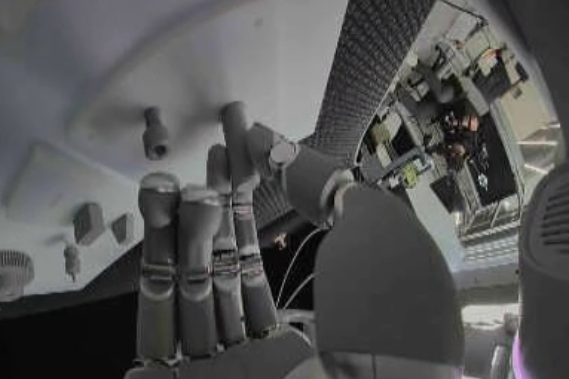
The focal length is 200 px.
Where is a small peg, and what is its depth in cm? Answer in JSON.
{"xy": [155, 133], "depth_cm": 7.6}
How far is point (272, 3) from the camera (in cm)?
7.3
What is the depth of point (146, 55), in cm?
6.1
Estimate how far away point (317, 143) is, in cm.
27.2
